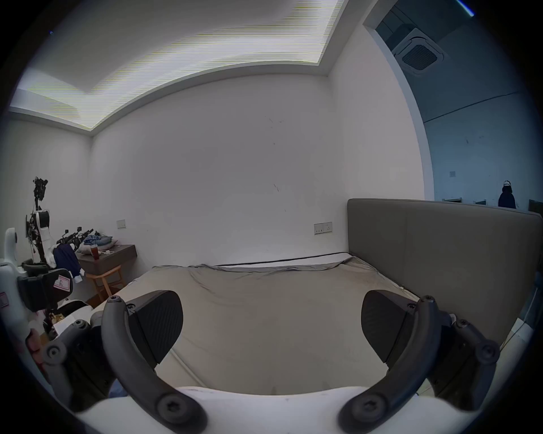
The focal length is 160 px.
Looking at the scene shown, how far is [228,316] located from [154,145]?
5.555 ft

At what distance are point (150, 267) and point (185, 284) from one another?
799 mm

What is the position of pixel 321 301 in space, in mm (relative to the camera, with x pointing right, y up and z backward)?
(268, -457, -767)

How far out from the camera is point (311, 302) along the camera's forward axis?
2.540 feet

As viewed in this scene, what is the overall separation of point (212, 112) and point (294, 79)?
0.888 meters

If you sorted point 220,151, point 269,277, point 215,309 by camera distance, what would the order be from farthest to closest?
1. point 220,151
2. point 269,277
3. point 215,309

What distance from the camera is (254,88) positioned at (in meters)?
1.237

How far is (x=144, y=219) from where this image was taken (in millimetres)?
1353

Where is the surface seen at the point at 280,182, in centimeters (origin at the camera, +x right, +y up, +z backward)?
(7.9, 29.6, -135.8)

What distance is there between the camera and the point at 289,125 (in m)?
1.292

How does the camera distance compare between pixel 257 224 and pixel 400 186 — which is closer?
pixel 400 186

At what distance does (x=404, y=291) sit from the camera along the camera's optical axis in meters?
0.638

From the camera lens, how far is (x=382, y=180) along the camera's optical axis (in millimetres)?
942

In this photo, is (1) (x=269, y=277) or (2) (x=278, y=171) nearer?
(1) (x=269, y=277)

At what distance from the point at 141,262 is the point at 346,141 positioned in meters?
2.527

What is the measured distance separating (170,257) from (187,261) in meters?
0.212

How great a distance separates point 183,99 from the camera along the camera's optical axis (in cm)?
122.2

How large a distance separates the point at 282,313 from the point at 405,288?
2.352 ft

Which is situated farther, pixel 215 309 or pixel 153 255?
pixel 153 255

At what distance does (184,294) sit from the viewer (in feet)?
2.963

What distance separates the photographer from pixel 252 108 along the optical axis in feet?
4.152

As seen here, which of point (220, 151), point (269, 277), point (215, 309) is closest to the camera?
point (215, 309)

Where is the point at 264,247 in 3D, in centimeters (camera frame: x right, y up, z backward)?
(-6.4, -27.4, -142.3)
